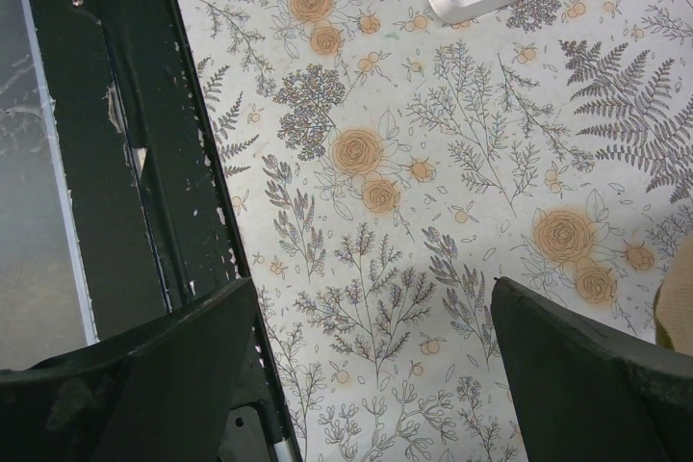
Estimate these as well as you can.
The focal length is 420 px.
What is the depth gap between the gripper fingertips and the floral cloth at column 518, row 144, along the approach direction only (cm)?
18.3 cm.
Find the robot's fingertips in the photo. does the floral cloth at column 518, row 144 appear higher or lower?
Higher.
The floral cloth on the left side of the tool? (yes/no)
No.
